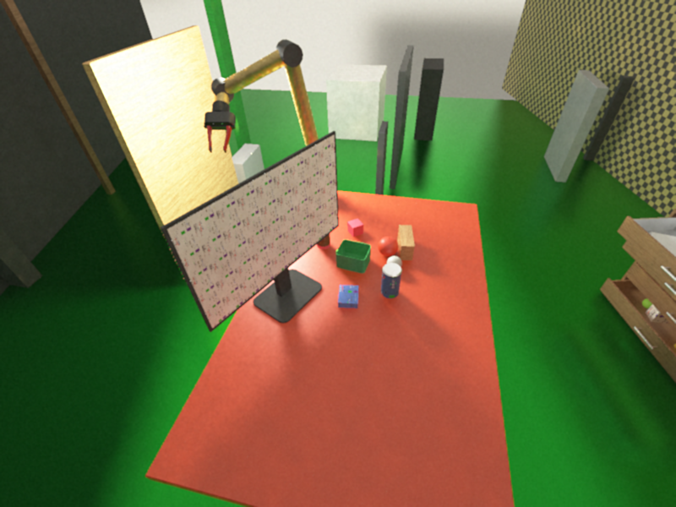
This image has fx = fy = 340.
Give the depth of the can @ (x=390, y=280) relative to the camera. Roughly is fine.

Around 46 inches

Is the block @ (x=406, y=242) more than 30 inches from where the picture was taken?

Yes

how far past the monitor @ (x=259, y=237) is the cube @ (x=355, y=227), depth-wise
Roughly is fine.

Around 18 inches

